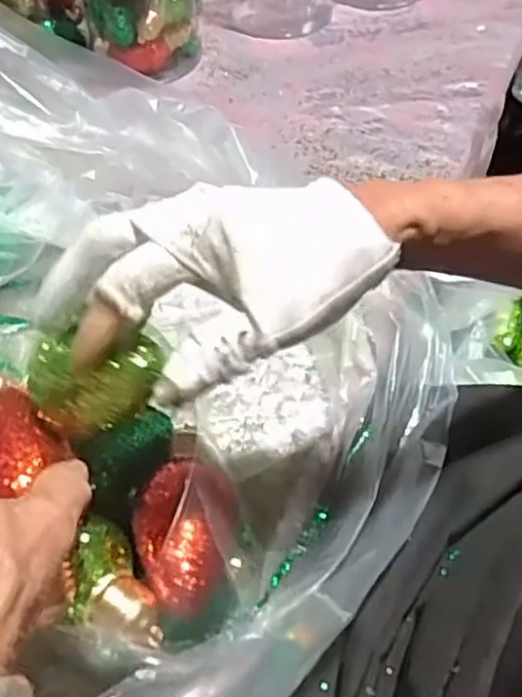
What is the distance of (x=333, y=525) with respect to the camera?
0.429m

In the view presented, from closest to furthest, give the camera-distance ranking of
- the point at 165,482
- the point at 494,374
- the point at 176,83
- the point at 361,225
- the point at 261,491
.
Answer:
the point at 361,225
the point at 165,482
the point at 261,491
the point at 494,374
the point at 176,83

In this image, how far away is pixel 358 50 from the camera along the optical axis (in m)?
0.735

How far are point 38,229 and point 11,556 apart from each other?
34.7 cm

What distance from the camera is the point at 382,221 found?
27.1 centimetres

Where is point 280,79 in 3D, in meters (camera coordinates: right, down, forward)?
(0.022, -0.299, 0.719)

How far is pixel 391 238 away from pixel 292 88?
50.1 cm

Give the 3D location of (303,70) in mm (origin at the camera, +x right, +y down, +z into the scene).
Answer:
(48, -312, 729)

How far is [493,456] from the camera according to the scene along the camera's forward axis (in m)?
0.385

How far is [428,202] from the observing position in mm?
275

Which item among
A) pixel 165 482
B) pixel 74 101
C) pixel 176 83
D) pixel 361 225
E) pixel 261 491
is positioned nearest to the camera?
pixel 361 225

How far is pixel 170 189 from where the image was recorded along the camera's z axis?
52.9 centimetres

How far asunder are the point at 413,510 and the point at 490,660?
0.147 meters

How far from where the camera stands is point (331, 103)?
678mm

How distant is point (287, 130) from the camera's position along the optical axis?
25.93 inches

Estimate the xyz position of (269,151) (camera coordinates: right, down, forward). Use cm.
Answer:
(0.8, -18.9, 62.9)

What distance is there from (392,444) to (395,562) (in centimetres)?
10.7

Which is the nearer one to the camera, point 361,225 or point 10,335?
point 361,225

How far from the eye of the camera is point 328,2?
32.14 inches

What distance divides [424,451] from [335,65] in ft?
1.561

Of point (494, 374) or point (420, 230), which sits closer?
point (420, 230)

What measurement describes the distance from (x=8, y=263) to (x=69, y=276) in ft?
0.905
